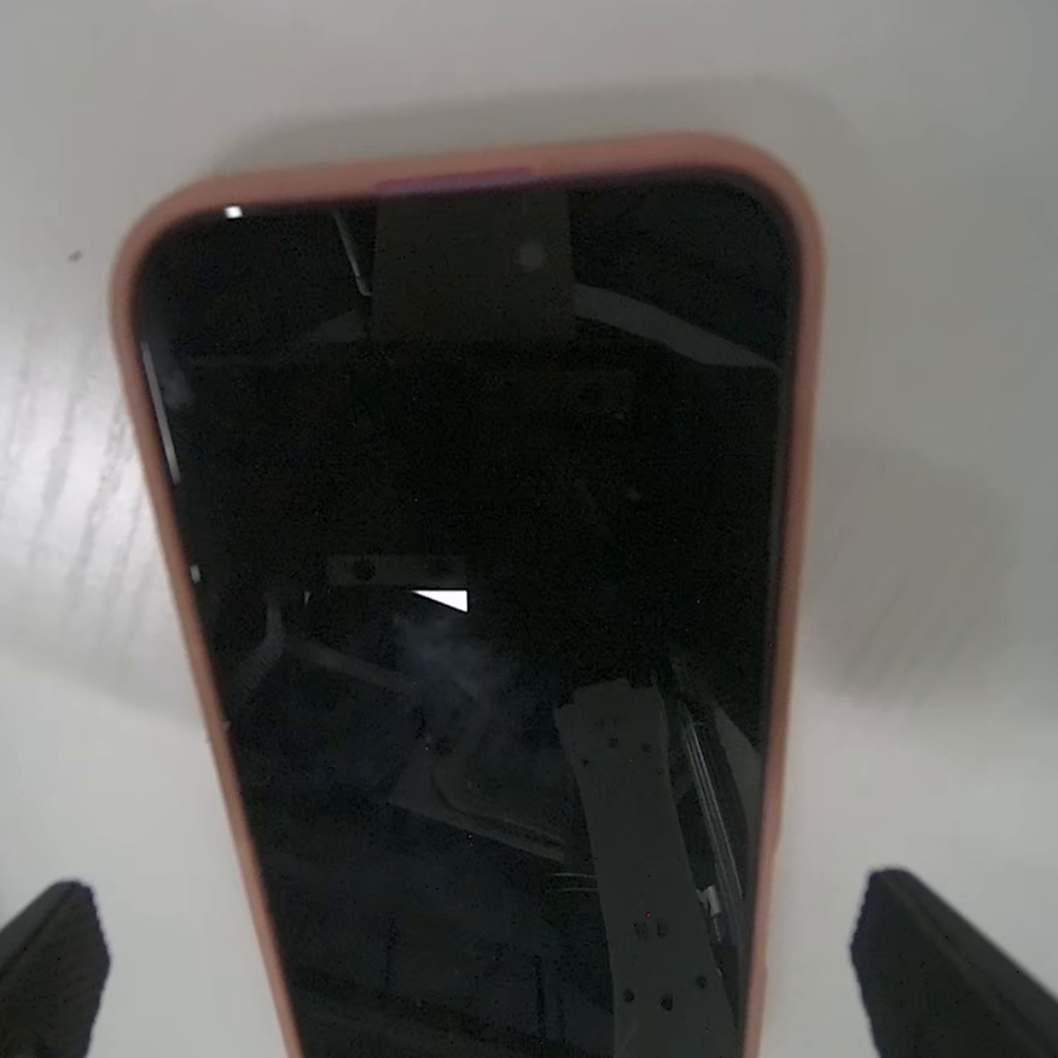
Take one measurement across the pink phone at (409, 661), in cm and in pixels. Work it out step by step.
Real size ≈ 7.5 cm
Edges: (197, 679), (792, 629)
Size in the image = √((792 − 197)² + (679 − 629)²) = 597 px
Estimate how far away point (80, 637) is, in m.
0.110
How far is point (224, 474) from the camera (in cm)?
9.4
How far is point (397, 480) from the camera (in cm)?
9.5
